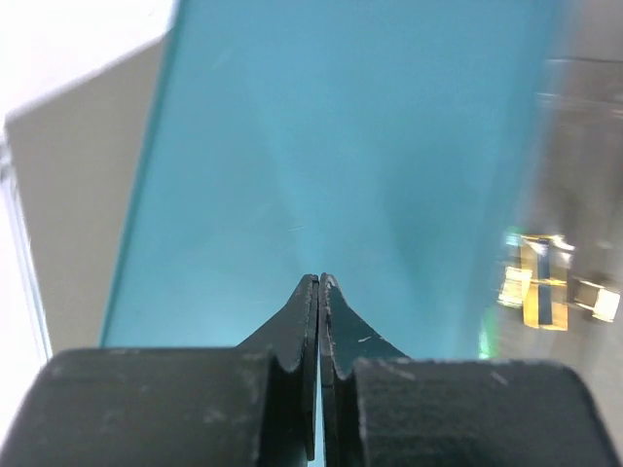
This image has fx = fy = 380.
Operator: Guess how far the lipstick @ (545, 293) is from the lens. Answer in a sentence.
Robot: It's roughly 33.0 cm from the lens.
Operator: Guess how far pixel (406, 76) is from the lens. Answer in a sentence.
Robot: It's roughly 21.5 cm from the lens.
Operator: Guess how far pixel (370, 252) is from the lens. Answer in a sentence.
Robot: It's roughly 21.5 cm from the lens.
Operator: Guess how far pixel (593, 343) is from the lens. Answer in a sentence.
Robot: It's roughly 31.9 cm from the lens.
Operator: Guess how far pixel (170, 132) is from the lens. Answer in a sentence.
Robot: It's roughly 25.7 cm from the lens.
